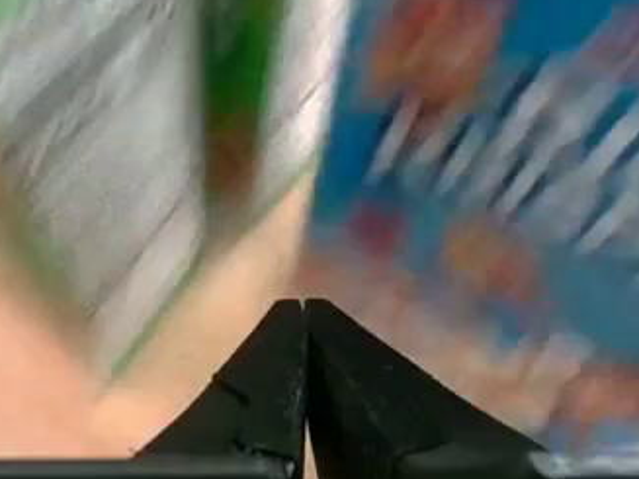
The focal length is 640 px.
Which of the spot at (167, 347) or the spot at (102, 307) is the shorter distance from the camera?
The spot at (102, 307)
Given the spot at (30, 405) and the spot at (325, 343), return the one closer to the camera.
The spot at (325, 343)
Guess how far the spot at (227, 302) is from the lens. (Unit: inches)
6.5 in
